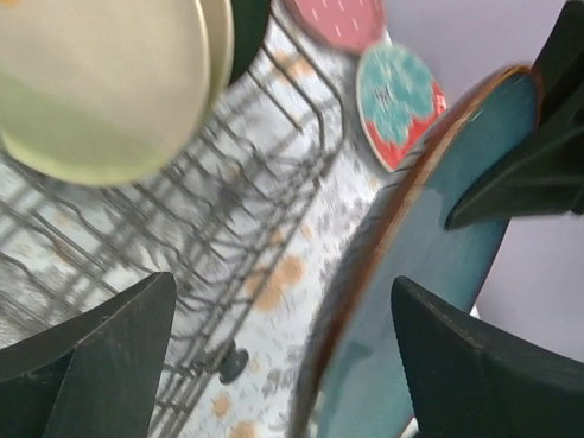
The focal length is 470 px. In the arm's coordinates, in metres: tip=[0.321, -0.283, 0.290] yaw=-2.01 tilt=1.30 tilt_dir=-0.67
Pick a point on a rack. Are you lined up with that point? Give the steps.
Rack: at (20, 249)
Where the gripper would land, going straight down: (279, 286)
Offset right in the picture ~ -0.035 m
Offset up in the picture ~ 0.065 m
Picture right, in the arm's axes = (cos(yaw), sin(yaw)) = (cos(-2.01), sin(-2.01)) = (-0.425, -0.905)
Picture up, in the arm's axes = (-sin(yaw), cos(yaw)) = (0.905, -0.425)
Move = offset right * picture right + offset up * picture up = -0.035 * (-0.425, -0.905) + 0.065 * (0.905, -0.425) = (0.074, 0.004) m
Target = tip + move = (0.321, -0.283) + (0.074, 0.004) = (0.395, -0.279) m
Distance to move = sqrt(0.074**2 + 0.004**2) = 0.074 m
Lined up (within 0.02 m)? 0.074 >= 0.02, so no
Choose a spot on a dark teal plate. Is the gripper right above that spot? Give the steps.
Dark teal plate: at (353, 408)
Where the gripper would land, going straight down: (279, 286)
Offset right in the picture ~ 0.055 m
Offset up in the picture ~ -0.038 m
Picture right, in the arm's axes = (cos(yaw), sin(yaw)) = (cos(-2.01), sin(-2.01)) = (-0.425, -0.905)
Picture up, in the arm's axes = (-sin(yaw), cos(yaw)) = (0.905, -0.425)
Move = offset right * picture right + offset up * picture up = 0.055 * (-0.425, -0.905) + (-0.038) * (0.905, -0.425) = (-0.058, -0.034) m
Target = tip + move = (0.321, -0.283) + (-0.058, -0.034) = (0.263, -0.317) m
Distance to move = sqrt((-0.058)**2 + (-0.034)**2) = 0.067 m
Lined up (within 0.02 m)? 0.067 >= 0.02, so no
